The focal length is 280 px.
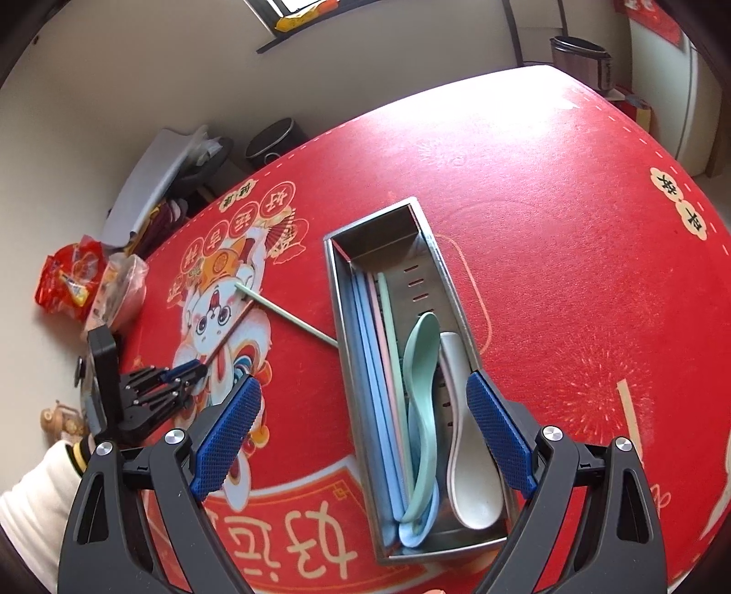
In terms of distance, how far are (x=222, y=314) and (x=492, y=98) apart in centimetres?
52.8

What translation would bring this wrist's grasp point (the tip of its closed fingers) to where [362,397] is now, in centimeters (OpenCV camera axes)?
(0.1, 3.2, 6.9)

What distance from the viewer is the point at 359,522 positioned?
0.182 meters

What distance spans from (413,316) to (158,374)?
0.317m

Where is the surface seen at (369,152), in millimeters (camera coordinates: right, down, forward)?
(13, -220, 371)

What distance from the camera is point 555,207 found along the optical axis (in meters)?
0.221

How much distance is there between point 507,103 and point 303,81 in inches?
36.27

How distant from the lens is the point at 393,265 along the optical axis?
10.67 inches

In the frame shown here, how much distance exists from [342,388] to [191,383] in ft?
0.674

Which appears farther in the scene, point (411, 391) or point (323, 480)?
point (323, 480)

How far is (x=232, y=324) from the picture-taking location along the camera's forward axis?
0.338m

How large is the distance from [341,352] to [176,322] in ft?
1.186

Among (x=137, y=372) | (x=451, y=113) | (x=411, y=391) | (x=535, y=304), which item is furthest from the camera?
(x=451, y=113)

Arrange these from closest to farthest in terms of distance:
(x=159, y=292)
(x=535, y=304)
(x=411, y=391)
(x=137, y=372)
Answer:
1. (x=411, y=391)
2. (x=535, y=304)
3. (x=137, y=372)
4. (x=159, y=292)

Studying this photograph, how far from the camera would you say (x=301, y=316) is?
0.295 meters

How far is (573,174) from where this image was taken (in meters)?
0.223

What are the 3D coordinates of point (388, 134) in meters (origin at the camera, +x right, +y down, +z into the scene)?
(0.043, -0.258, 0.375)

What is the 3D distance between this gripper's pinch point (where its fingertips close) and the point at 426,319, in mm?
74

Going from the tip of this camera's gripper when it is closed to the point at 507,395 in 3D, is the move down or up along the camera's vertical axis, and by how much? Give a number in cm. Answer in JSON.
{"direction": "down", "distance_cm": 3.2}

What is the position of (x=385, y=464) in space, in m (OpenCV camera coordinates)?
(0.019, 0.119, 0.185)

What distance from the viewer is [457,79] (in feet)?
2.944

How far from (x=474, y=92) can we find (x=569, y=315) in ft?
1.310

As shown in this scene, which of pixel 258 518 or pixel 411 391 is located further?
pixel 258 518

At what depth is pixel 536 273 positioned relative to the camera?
0.208m

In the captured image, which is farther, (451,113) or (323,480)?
(451,113)

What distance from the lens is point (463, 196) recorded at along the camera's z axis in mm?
272

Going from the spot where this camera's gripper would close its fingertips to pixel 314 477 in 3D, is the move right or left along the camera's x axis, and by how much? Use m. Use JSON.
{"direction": "left", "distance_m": 0.042}
